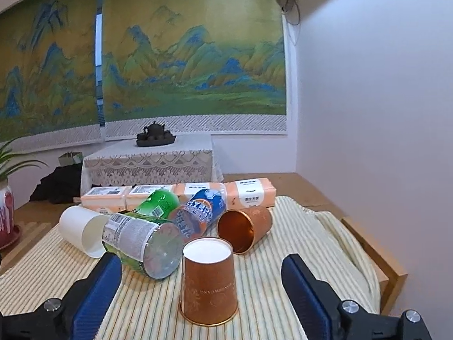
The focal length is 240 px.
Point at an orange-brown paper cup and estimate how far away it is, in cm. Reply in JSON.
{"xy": [209, 282], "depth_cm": 23.0}
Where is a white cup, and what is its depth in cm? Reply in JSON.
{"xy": [82, 229], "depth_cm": 34.1}
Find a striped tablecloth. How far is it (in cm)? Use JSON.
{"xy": [160, 331], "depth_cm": 23.5}
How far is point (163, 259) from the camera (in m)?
0.31
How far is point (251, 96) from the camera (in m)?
1.74
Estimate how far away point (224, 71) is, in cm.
167.3
